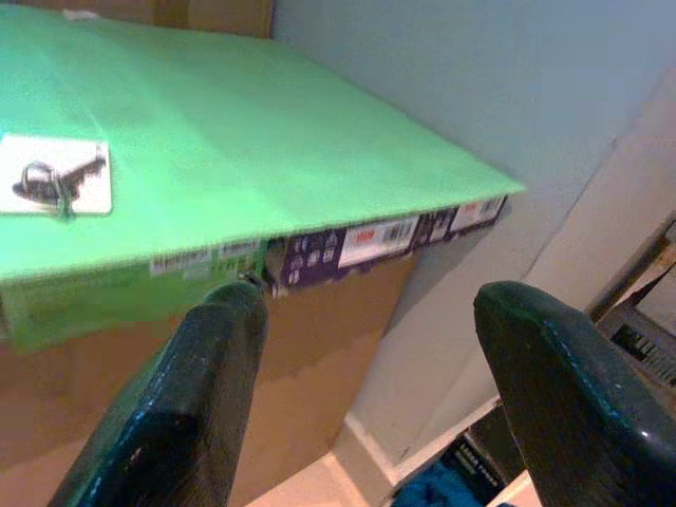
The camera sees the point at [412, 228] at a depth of 14 in.
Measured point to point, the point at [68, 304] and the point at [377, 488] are 28 in apart.
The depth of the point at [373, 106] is 20 in.
